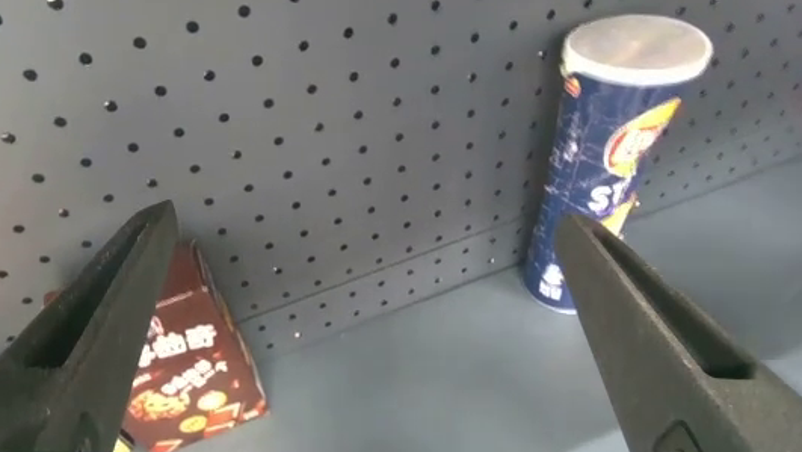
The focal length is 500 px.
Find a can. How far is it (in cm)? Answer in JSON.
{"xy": [635, 55], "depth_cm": 26.6}
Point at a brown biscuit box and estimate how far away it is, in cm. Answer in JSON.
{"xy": [198, 393], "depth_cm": 31.0}
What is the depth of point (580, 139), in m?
0.289
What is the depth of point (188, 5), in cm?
21.8
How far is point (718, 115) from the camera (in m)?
0.415
